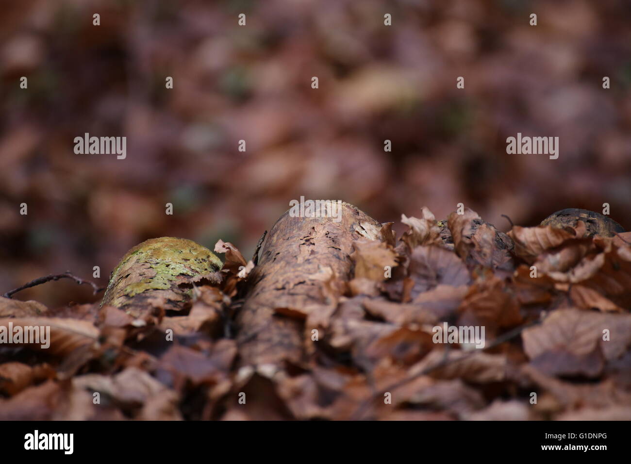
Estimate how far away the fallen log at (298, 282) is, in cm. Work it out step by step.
Edges: (339, 201), (250, 364)
Actual span ~ 12.1 cm
Span in pixels = sqrt((339 - 250)**2 + (364 - 201)**2) = 186 px
Focal length ~ 1940 px
Depth = focal length * actual span / span in pixels = 1940 * 12.1 / 186 = 126.2 cm
